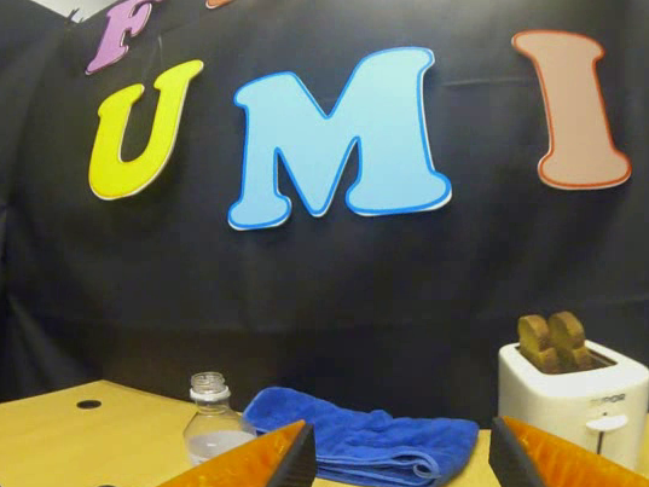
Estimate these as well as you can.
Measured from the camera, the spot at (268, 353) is 603 mm away.
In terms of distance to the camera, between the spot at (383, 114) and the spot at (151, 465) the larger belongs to the spot at (383, 114).
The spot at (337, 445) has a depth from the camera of 446 mm.
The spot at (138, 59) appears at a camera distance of 767 mm.
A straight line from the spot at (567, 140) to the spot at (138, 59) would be 937 mm long.
